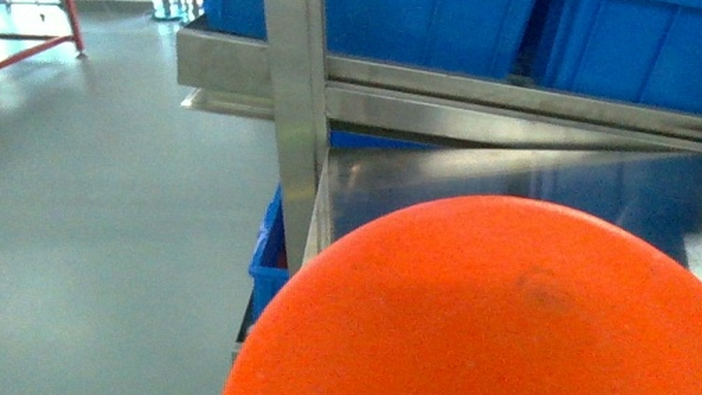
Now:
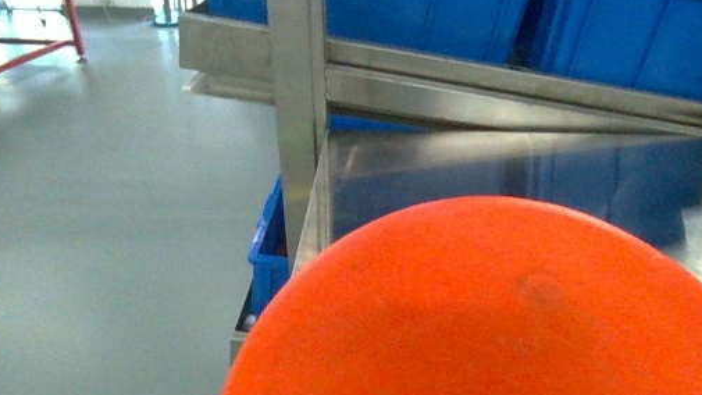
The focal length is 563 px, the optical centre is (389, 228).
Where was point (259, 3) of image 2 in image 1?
[257, 18]
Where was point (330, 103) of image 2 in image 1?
[330, 120]
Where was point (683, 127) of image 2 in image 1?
[687, 143]
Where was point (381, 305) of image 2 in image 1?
moved
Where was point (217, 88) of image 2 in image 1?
[216, 103]
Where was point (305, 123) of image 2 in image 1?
[305, 139]
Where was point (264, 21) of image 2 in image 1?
[263, 37]
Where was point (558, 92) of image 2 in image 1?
[561, 107]
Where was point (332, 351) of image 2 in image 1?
moved
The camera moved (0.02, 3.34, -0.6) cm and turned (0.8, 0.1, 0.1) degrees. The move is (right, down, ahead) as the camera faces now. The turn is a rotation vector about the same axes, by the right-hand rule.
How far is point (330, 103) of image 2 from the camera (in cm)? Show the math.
Match in image 1: (330, 120)
Lens distortion: small
With the camera's turn undone = (330, 120) rotated by (-0.8, -0.1, -0.1) degrees = (329, 128)
Disparity in y = 128 - 103 = 25 px
Pixels from centre = 128 - 228 = -100 px
Depth = (focal length · move down - pixels from centre · move ahead) / disparity = (563 · 3.34 - (-100) · (-0.6)) / 25 = (1880.42 - 60) / 25 = 1820.42 / 25 = 72.8 cm
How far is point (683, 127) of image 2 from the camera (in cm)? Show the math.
Match in image 1: (687, 143)
Lens distortion: small
With the camera's turn undone = (687, 143) rotated by (-0.8, -0.1, -0.1) degrees = (685, 151)
Disparity in y = 151 - 127 = 24 px
Pixels from centre = 151 - 228 = -77 px
Depth = (focal length · move down - pixels from centre · move ahead) / disparity = (563 · 3.34 - (-77) · (-0.6)) / 24 = (1880.42 - 46.2) / 24 = 1834.22 / 24 = 76.4 cm
